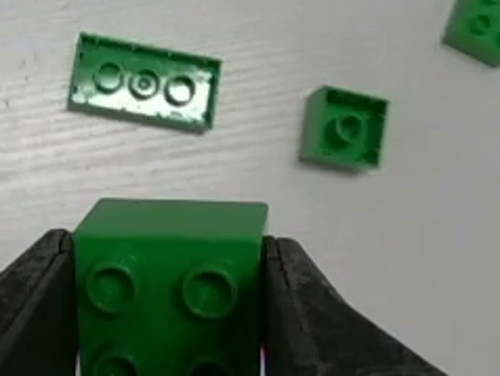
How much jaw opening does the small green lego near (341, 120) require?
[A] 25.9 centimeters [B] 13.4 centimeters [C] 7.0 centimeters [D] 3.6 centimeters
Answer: D
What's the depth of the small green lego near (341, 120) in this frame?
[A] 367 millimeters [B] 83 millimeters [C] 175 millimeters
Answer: A
